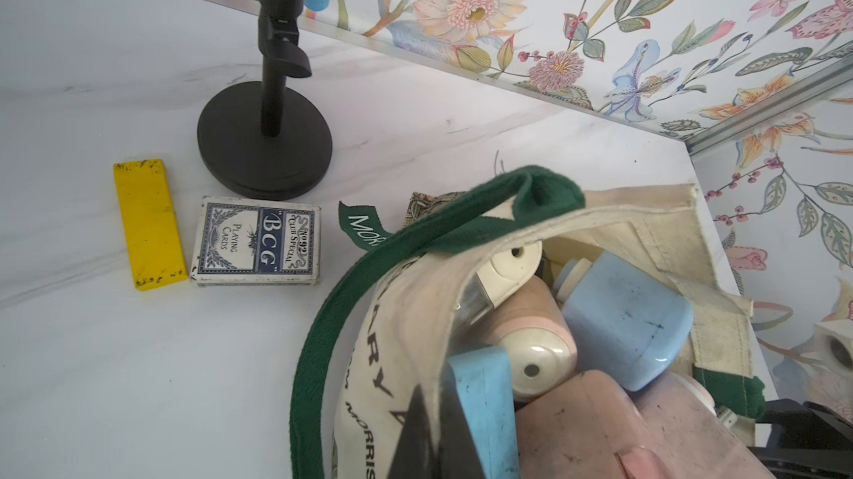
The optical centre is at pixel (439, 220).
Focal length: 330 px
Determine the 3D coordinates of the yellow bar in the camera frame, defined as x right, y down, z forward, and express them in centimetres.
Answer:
(-20.1, 3.2, 23.8)
